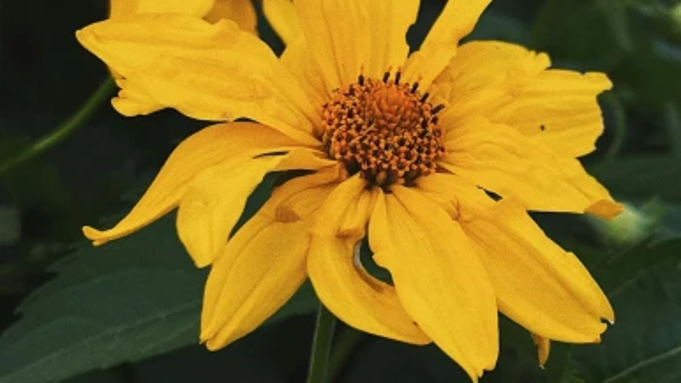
depth to the flower disc floret @ <383, 131>: 24 cm.
